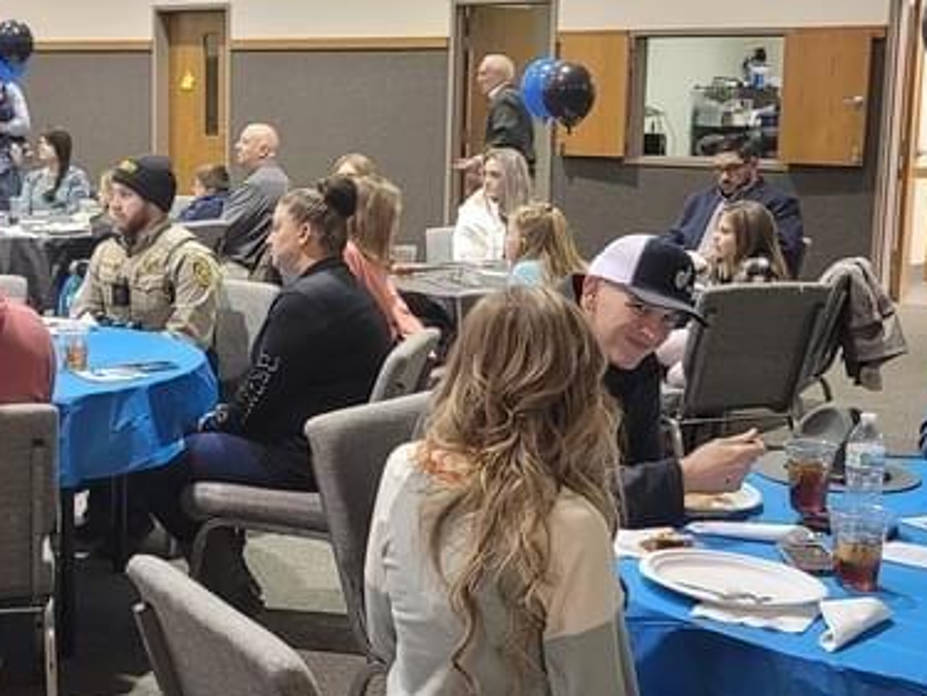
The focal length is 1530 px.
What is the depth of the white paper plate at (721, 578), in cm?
237.1
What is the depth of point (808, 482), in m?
2.72
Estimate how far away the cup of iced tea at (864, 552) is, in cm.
237.3
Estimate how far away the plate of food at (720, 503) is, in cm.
279.5
